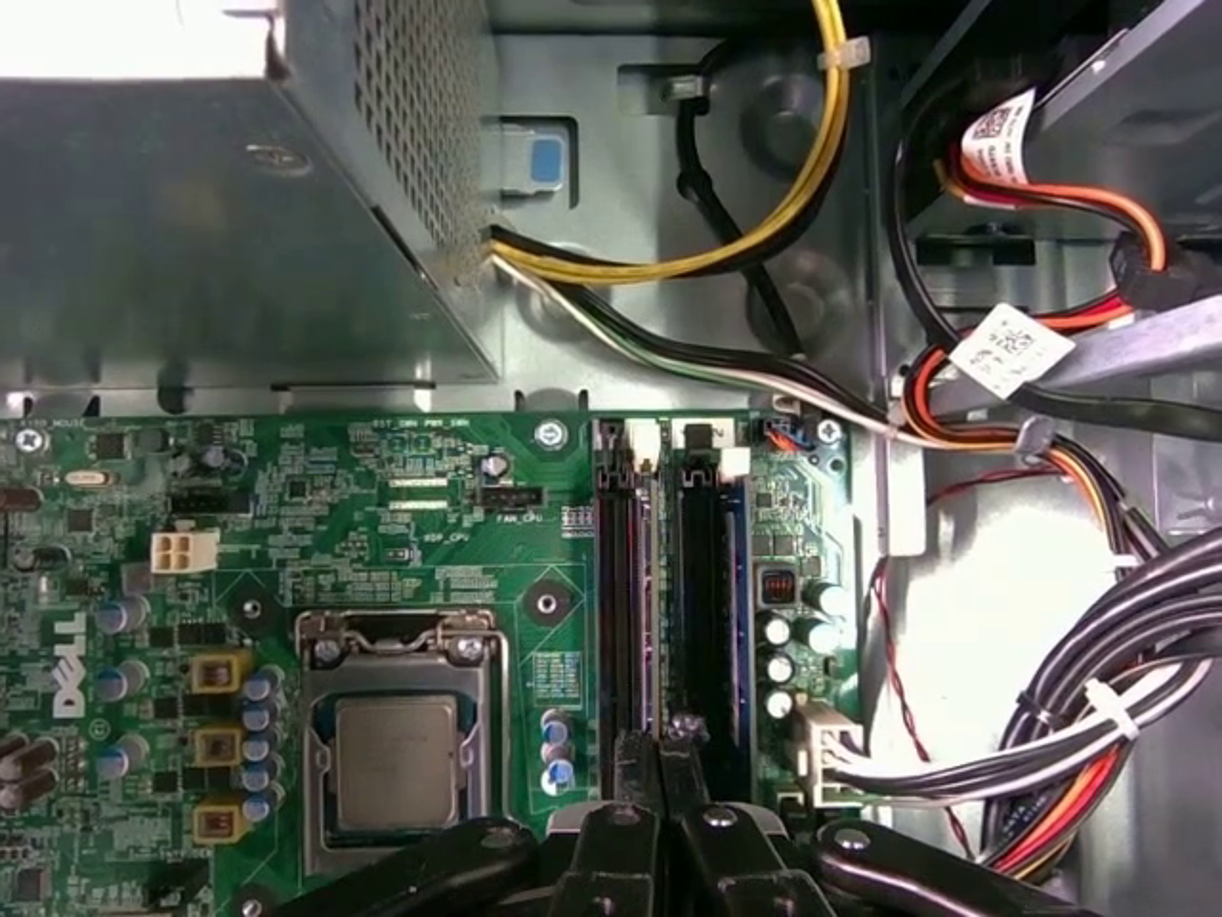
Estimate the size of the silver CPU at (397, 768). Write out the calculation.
Physical size: about 3.3 cm
Endpoints: (396, 695), (399, 831)
Size in the image = sqrt((399 - 396)^2 + (831 - 695)^2) = 136 px
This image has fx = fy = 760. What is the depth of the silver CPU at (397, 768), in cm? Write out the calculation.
Distance from the camera = focal length * physical size / size in the image = 760 * 3.3 / 136 = 18.4 cm
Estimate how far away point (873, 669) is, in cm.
20.6
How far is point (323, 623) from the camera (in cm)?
19.0
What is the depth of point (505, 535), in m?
0.195
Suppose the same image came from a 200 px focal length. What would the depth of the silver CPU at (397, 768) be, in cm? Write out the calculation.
Distance from the camera = focal length * physical size / size in the image = 200 * 3.3 / 136 = 4.9 cm
